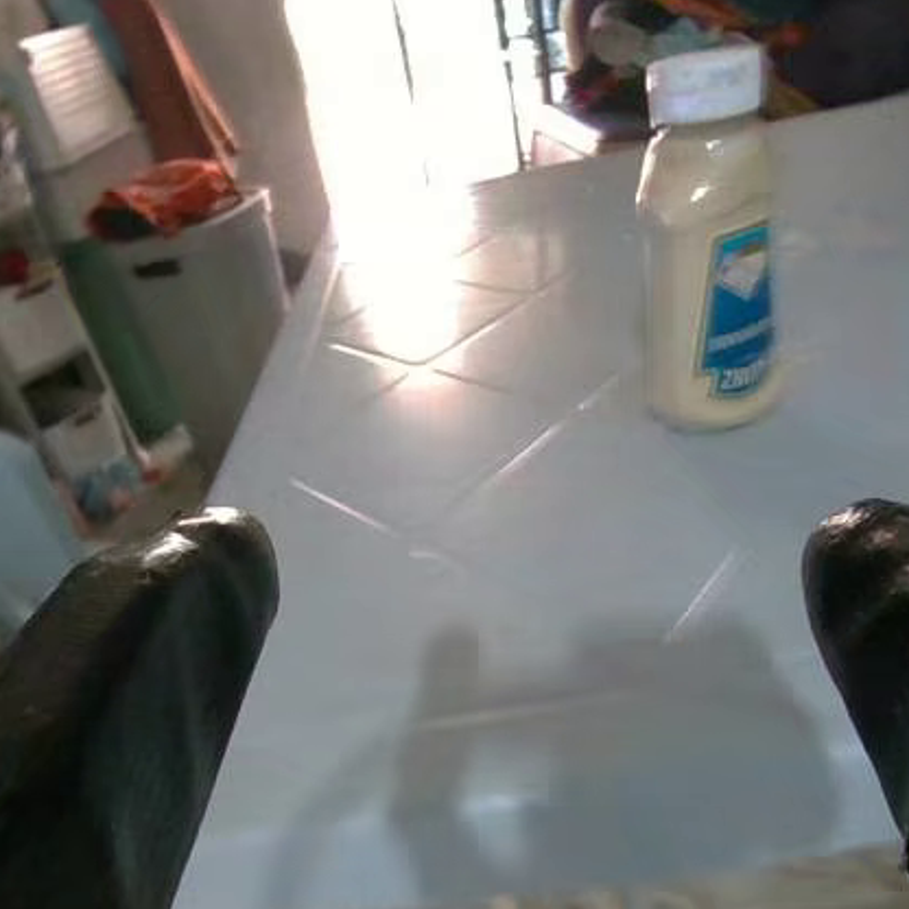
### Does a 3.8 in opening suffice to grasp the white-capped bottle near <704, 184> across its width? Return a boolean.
True

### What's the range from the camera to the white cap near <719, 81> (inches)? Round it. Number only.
12

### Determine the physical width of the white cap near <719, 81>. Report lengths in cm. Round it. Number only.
2

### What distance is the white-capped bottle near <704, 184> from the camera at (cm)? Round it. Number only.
31

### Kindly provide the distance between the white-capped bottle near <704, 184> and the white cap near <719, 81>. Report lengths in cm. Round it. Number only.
3

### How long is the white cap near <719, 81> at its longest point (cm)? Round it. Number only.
4

